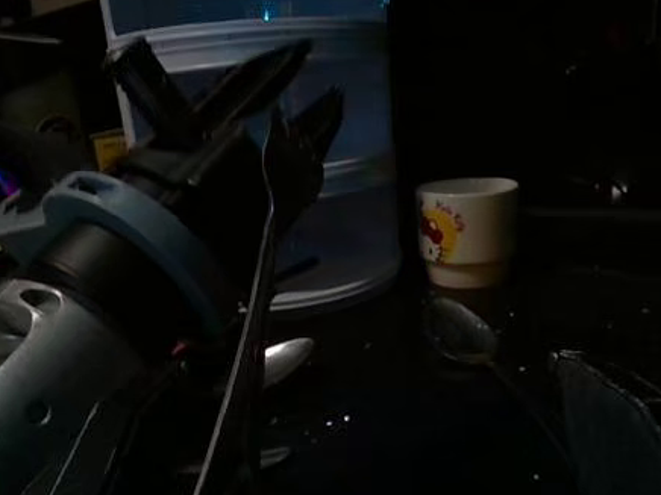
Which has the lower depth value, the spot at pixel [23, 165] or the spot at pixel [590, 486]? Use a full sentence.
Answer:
In the depth comparison of the spot at pixel [23, 165] and the spot at pixel [590, 486], the closer one is the spot at pixel [590, 486].
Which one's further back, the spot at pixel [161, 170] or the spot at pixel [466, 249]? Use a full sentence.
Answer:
Between the spot at pixel [161, 170] and the spot at pixel [466, 249], the object deeper in the scene is the spot at pixel [466, 249].
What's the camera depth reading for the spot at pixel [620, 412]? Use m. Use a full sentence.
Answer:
Relative to the camera, the spot at pixel [620, 412] sits at a depth of 0.09 meters.
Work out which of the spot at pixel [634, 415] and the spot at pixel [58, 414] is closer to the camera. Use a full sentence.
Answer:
Looking at the spot at pixel [634, 415] and the spot at pixel [58, 414], the camera sits closer to the spot at pixel [634, 415].
